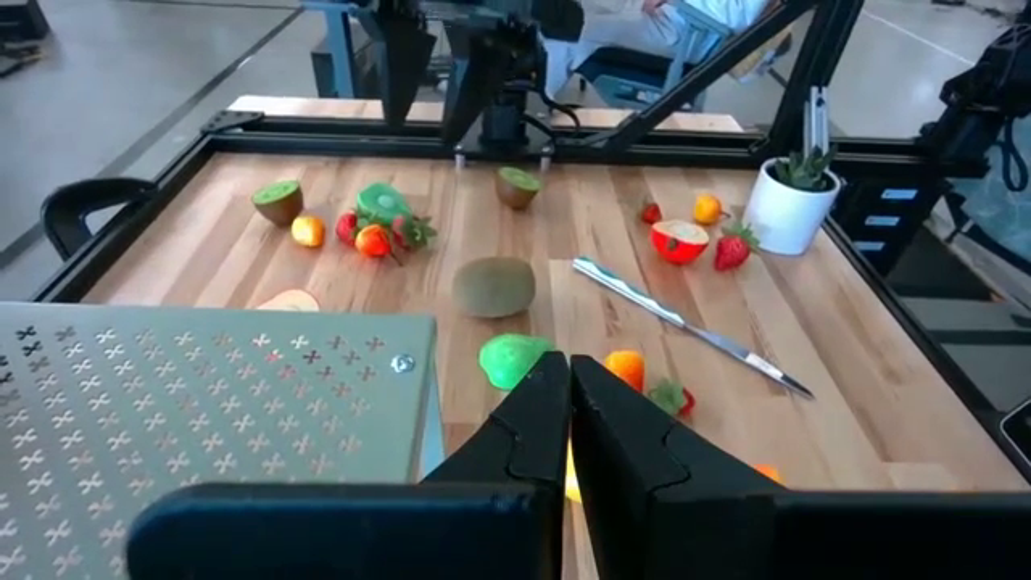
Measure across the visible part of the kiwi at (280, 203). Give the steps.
Actual size ≈ 4.4 cm
Edge pixels: (262, 213), (302, 193)
Size in pixels = √((302 − 262)² + (213 − 193)²) = 45 px
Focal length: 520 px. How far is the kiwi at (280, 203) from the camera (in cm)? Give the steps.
Distance from the camera = focal length × actual size / size in pixels = 520 × 4.4 / 45 = 50.8 cm
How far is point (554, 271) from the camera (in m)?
0.504
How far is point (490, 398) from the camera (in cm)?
38.8
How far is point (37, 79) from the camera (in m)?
3.030
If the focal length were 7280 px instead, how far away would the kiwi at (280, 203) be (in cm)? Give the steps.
Distance from the camera = focal length × actual size / size in pixels = 7280 × 4.4 / 45 = 711.8 cm
